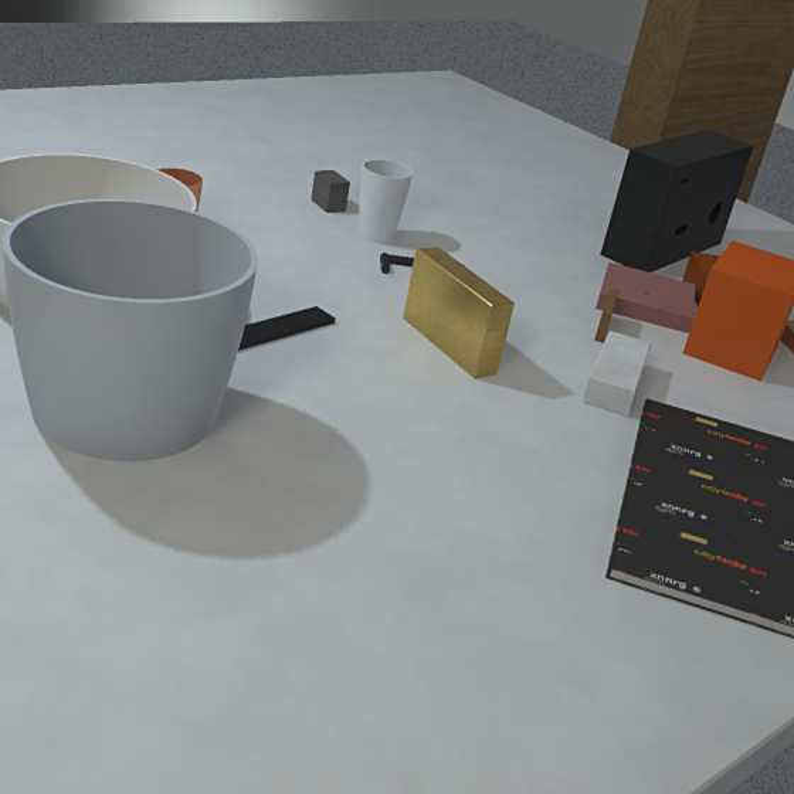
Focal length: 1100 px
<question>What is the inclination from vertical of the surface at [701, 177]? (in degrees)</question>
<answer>0°</answer>
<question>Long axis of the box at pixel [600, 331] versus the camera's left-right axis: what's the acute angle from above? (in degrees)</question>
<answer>74°</answer>
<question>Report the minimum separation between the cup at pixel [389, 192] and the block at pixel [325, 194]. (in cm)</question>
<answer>4.4cm</answer>
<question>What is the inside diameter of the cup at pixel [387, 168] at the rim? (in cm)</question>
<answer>4.9cm</answer>
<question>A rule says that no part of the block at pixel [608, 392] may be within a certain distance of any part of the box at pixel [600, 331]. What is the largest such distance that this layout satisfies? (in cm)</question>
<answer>2.4cm</answer>
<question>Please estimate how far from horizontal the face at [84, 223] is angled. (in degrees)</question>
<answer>87°</answer>
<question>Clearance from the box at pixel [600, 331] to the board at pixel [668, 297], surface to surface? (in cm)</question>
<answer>1.2cm</answer>
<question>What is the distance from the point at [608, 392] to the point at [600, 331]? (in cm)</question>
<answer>12.8cm</answer>
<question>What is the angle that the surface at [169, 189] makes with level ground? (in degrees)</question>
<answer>87°</answer>
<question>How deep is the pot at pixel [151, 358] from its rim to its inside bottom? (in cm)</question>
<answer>12.5cm</answer>
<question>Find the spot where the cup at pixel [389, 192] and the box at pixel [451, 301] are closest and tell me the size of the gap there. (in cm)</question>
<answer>15.2cm</answer>
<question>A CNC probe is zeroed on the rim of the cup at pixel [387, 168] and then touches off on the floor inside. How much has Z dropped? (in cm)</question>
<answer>7.3cm</answer>
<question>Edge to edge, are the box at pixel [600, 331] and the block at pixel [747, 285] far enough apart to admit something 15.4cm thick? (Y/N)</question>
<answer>N</answer>
